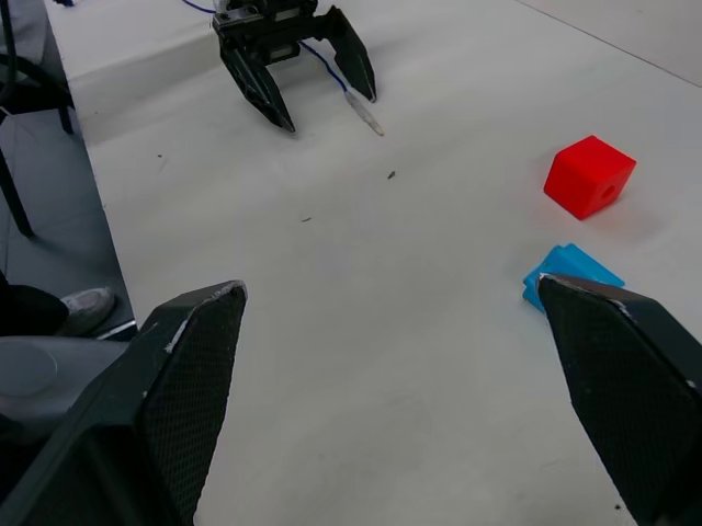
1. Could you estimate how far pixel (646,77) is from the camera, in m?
0.313 m
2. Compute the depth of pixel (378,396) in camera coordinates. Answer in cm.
18.0 cm
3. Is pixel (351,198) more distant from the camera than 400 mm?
nope
